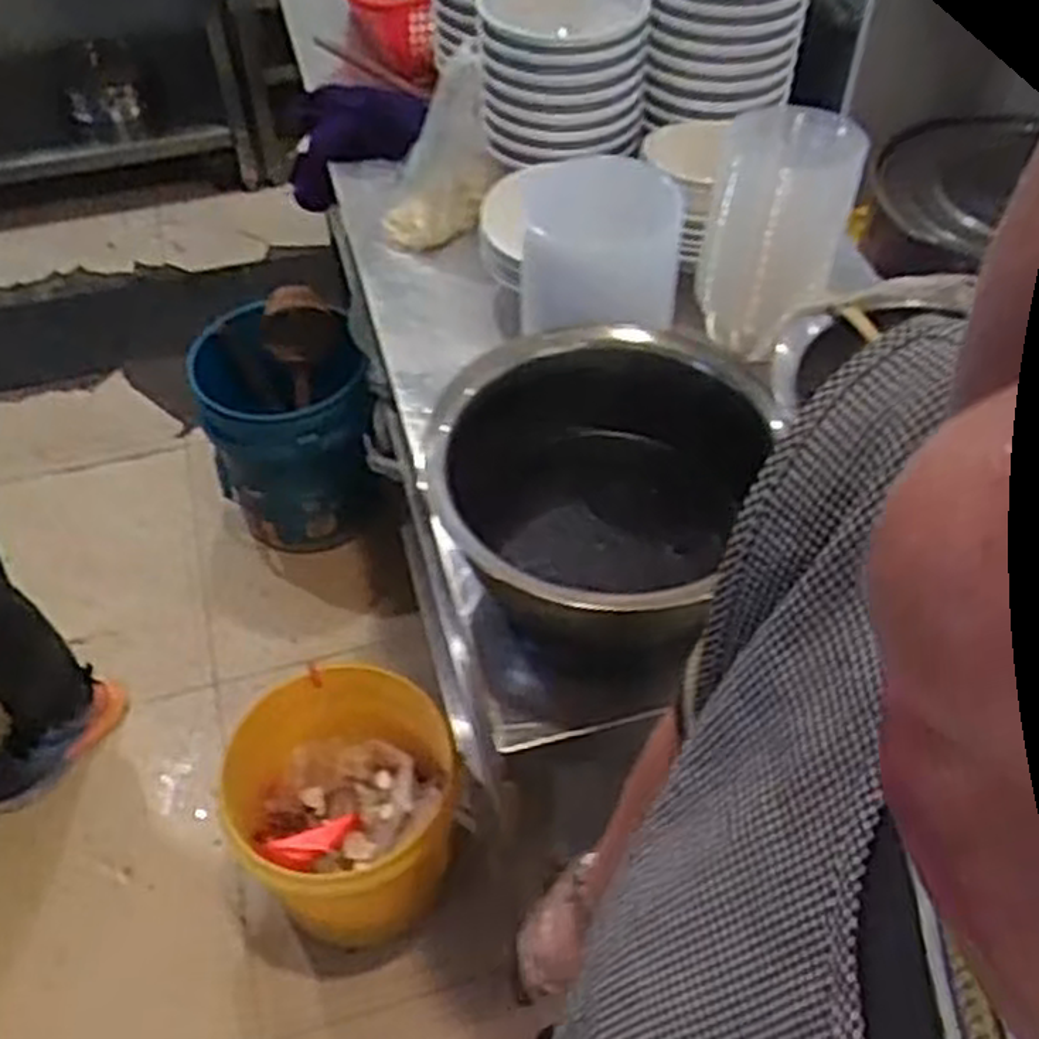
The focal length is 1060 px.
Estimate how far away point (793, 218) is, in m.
0.971
